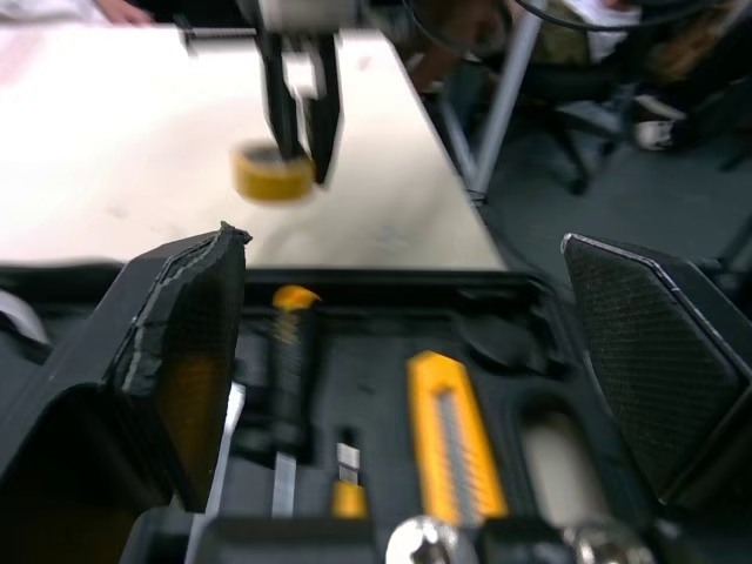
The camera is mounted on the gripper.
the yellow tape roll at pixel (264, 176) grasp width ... 4.6 cm
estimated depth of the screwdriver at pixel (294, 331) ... 23.4 cm
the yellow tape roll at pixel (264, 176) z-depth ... 26.3 cm
